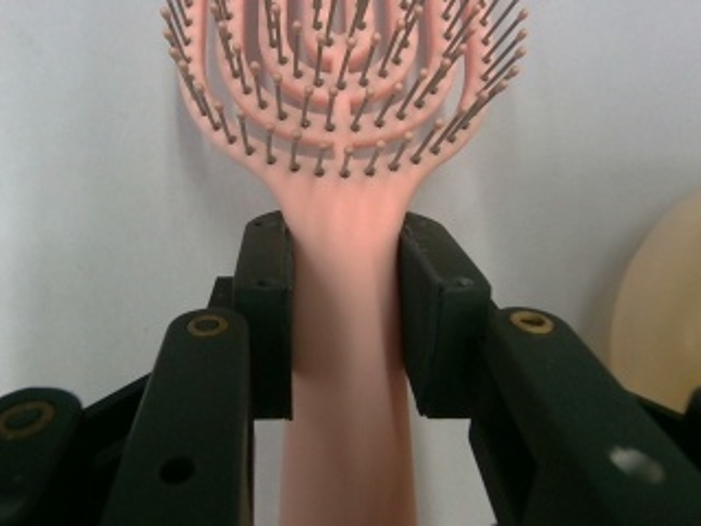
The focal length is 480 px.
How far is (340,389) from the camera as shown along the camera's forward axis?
8.4cm

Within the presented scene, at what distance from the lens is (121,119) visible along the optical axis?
0.124m

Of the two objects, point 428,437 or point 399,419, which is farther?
point 428,437

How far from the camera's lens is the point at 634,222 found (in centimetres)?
13.6

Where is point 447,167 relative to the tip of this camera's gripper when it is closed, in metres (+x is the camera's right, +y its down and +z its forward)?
(0.028, -0.032, 0.020)

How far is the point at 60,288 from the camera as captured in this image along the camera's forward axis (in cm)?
11.7

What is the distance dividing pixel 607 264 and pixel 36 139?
6.21 inches

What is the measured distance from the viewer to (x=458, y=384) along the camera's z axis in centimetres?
8.0

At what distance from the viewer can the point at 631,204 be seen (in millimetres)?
136

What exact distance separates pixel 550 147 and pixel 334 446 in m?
0.101

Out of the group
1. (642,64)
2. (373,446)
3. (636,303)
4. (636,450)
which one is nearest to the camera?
(636,450)

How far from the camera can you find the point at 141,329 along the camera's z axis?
0.118 meters

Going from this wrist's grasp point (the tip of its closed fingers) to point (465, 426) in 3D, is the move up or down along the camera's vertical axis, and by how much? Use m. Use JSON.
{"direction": "down", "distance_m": 0.035}

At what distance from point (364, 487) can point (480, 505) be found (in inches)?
2.11

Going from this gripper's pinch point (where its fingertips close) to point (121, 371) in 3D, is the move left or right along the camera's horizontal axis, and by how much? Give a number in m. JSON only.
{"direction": "left", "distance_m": 0.056}

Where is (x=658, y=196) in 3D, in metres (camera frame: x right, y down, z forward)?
(0.083, -0.018, 0.137)

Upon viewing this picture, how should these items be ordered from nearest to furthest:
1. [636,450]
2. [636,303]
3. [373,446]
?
[636,450] → [373,446] → [636,303]

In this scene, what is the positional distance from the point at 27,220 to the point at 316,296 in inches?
3.45

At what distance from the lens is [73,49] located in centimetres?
12.5

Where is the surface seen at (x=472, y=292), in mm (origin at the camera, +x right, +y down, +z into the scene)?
(19, 5, 76)

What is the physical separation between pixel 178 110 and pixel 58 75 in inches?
1.39

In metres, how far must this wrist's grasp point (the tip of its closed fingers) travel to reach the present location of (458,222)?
0.039

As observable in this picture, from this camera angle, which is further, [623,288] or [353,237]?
[623,288]

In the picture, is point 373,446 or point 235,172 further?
point 235,172

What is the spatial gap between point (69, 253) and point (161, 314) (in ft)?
0.097

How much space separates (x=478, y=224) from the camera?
0.431 feet

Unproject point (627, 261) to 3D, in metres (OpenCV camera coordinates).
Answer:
(0.073, 0.000, 0.134)
